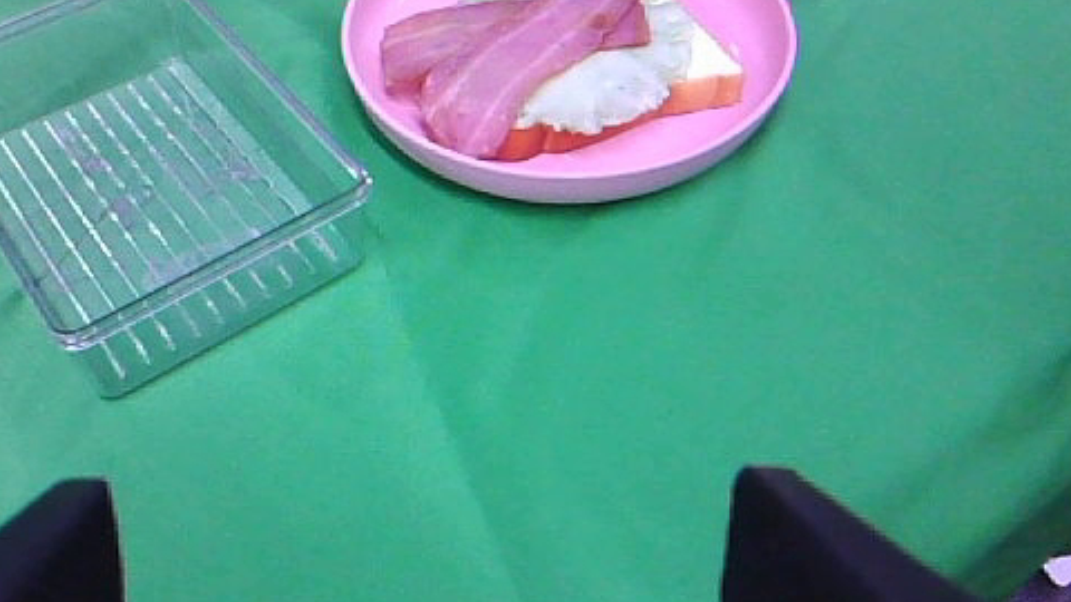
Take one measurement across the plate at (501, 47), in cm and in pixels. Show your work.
Physical size ≈ 20.8 cm
Edge pixels: (342, 47), (795, 47)
Apparent size = 795 - 342 = 453 px
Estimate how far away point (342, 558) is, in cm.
38.1
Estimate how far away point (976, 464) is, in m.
0.408
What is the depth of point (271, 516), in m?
0.393
